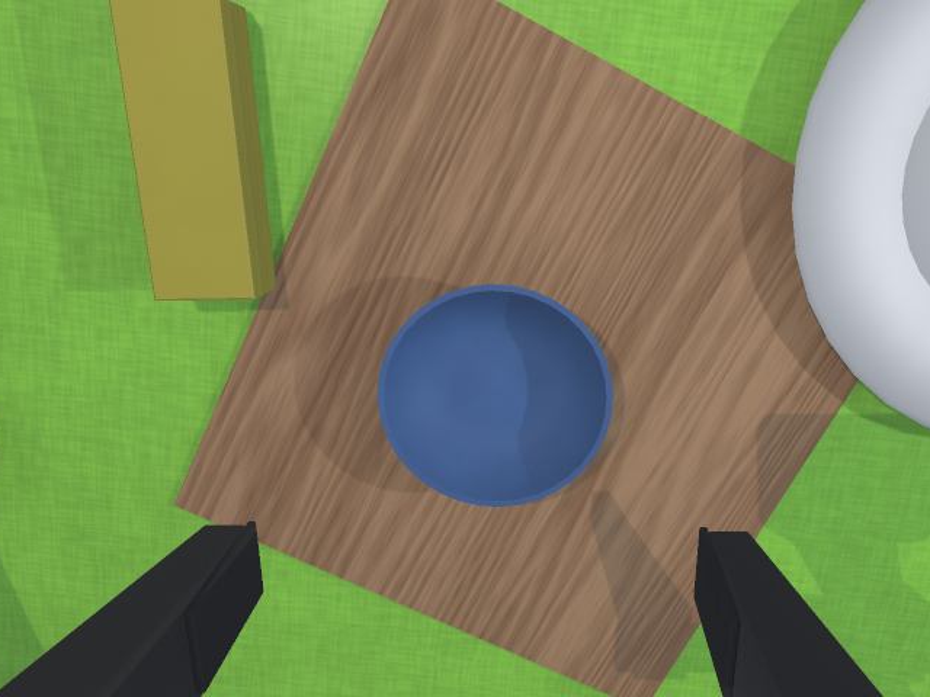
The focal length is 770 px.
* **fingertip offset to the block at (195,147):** 5.4in to the left / 1.9in up / 9.0in forward
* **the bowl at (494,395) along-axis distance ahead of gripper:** 9.9in
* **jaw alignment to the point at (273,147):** 4.6in to the left / 1.9in up
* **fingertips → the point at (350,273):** 10.6in
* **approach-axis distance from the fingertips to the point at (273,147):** 10.3in
